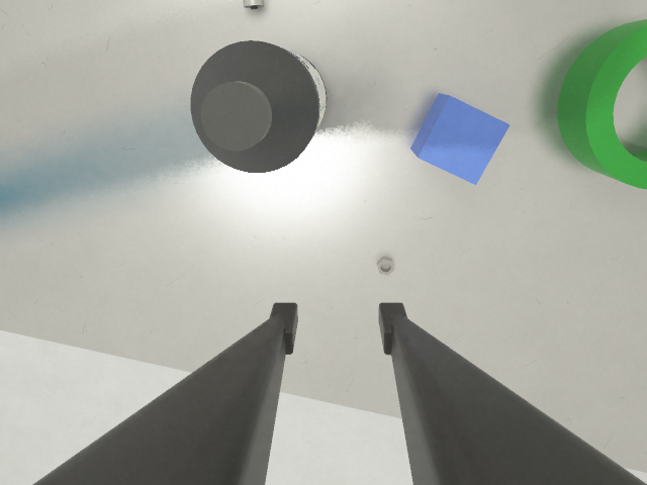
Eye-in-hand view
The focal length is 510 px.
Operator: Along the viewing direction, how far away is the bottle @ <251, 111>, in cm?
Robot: 22.7 cm
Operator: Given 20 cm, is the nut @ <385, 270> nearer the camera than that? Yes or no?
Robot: No
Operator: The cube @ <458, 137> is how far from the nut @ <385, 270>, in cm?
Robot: 12.7 cm
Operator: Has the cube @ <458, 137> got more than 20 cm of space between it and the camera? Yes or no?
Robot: Yes
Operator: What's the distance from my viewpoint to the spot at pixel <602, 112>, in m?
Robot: 0.333 m
